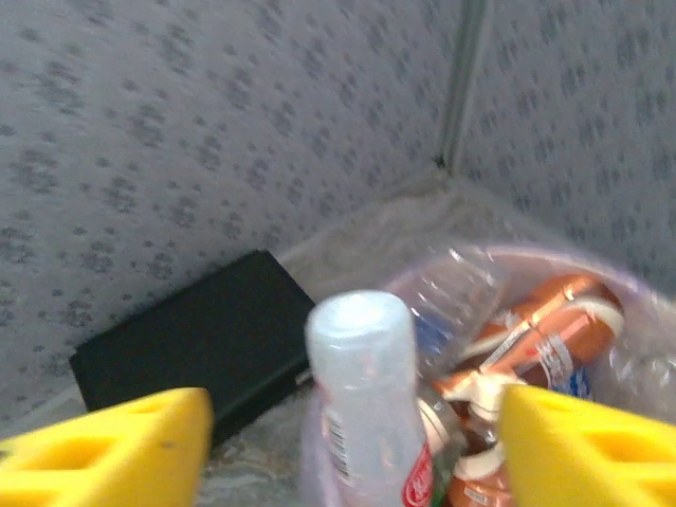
Measured from the camera, the closer of pixel (110, 304) and pixel (329, 196) is pixel (110, 304).
Measured from the camera, pixel (585, 225) is 73.4 cm away.
Measured point to point, pixel (329, 196) and pixel (501, 363) are 51.8 cm apart.
Pixel (70, 46) is at a depth of 36.9 cm.
From where the picture was taken, pixel (640, 246) is about 67.4 cm away.
